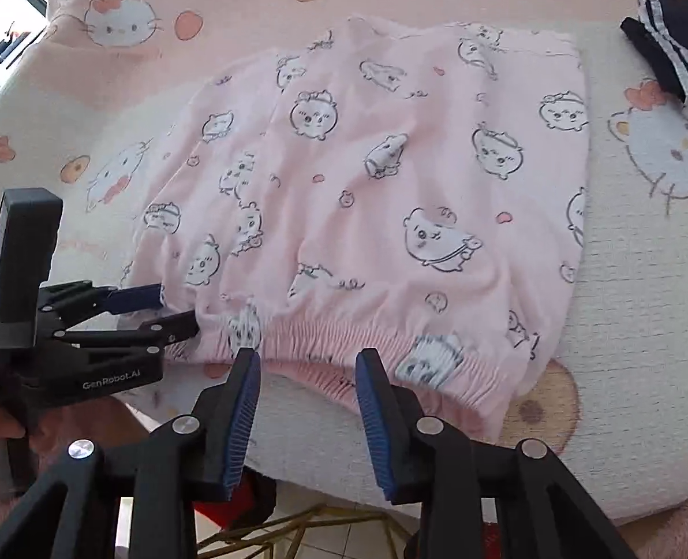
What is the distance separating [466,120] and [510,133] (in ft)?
0.09

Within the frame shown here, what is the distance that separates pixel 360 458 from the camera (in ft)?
0.55

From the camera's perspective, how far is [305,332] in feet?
0.53

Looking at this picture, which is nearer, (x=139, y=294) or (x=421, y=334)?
(x=421, y=334)

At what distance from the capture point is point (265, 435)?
187 millimetres

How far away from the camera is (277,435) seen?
0.609ft

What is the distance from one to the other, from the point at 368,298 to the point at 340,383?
0.153ft

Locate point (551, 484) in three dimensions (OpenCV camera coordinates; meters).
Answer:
(0.044, 0.041, 0.054)

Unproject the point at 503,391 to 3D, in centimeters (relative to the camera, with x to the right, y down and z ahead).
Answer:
(6.7, 4.6, 13.1)

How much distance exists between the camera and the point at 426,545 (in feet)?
0.14

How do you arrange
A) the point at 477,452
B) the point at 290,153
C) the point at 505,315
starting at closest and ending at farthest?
the point at 477,452 → the point at 505,315 → the point at 290,153

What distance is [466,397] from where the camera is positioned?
0.13 metres

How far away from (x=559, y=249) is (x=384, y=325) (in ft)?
0.32

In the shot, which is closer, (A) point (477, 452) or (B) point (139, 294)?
(A) point (477, 452)

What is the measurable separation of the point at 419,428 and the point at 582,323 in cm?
13.8

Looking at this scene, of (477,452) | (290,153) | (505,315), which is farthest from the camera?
(290,153)

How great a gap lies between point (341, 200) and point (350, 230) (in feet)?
0.06

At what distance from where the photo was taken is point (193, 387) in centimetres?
20.9

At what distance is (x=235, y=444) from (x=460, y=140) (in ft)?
0.59

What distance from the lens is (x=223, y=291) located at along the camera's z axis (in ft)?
0.62

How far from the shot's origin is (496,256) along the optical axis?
15.4 cm

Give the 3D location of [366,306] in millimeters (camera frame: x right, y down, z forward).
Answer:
(10, 12, 154)
